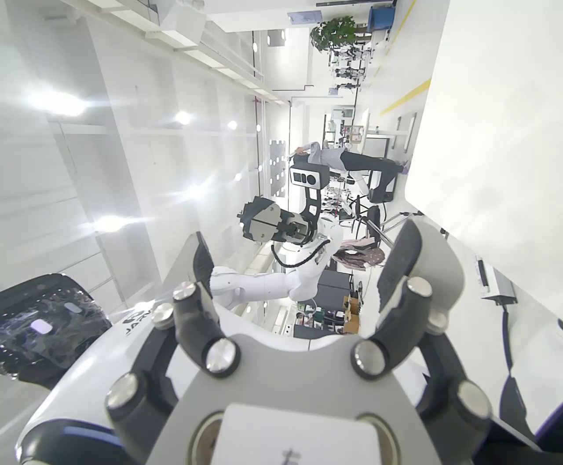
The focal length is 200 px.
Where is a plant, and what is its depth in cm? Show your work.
Position in the image: (337, 33)
Edge pixels: (311, 40), (355, 27)
Span in pixels = √((355 − 311)² + (40 − 27)²) = 46 px
Real span ≈ 106.8 cm
Depth = focal length × real span / span in pixels = 200 × 106.8 / 46 = 464.3 cm
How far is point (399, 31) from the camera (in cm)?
353.3
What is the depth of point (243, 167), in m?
6.663
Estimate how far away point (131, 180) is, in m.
3.273
